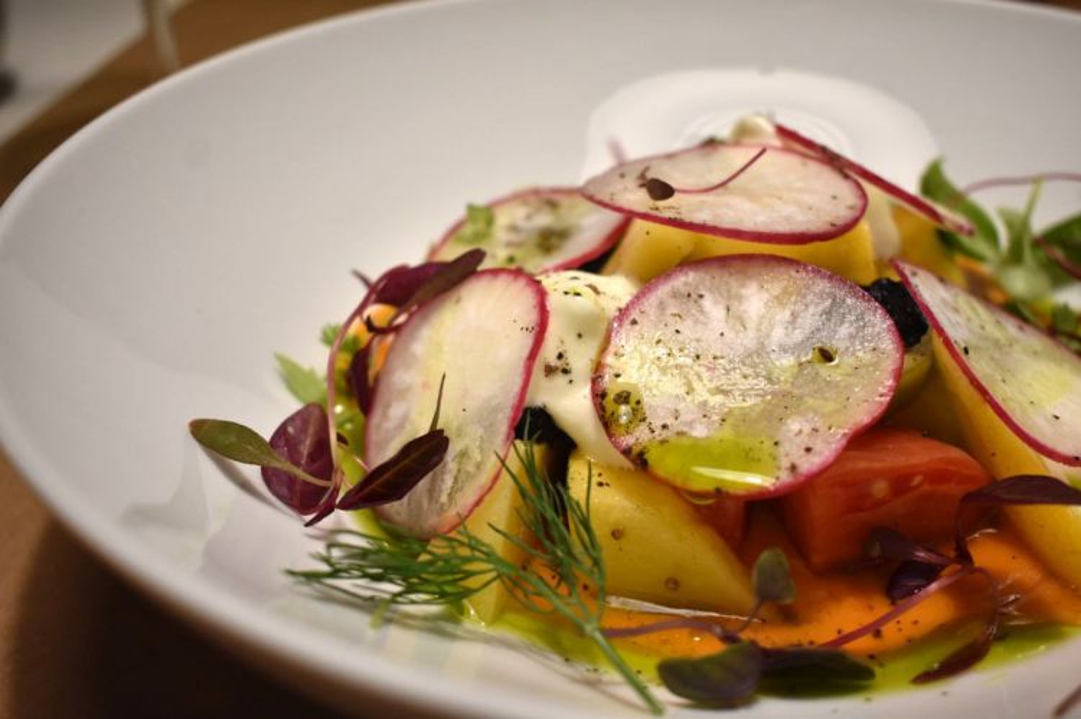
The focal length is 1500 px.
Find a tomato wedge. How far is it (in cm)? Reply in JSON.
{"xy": [879, 494], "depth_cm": 19.2}
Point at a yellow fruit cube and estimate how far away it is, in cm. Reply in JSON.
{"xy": [657, 542], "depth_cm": 18.9}
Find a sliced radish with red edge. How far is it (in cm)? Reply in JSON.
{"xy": [744, 373], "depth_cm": 19.2}
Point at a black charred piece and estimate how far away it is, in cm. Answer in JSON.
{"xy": [900, 309], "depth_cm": 20.2}
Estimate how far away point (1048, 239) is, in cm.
25.9
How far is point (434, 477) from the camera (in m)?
0.195
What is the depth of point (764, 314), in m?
0.198
